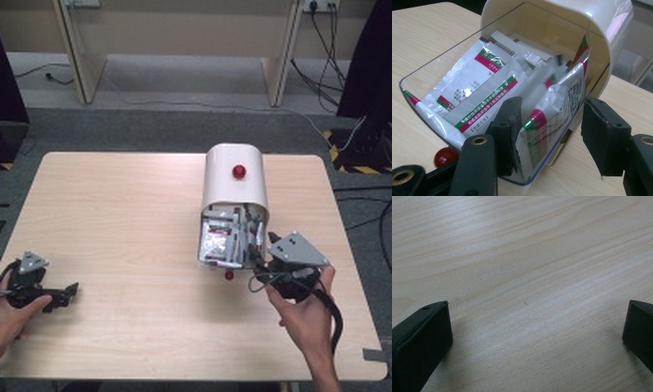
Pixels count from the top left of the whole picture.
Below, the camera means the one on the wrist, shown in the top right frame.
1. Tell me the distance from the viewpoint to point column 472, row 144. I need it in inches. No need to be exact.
3 inches
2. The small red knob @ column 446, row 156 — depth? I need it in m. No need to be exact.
0.12 metres
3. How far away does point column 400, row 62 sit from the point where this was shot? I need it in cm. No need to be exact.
37 centimetres
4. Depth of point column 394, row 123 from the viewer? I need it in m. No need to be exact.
0.28 metres
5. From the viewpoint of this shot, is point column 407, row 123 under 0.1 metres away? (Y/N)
N
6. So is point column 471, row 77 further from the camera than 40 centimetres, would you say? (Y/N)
N
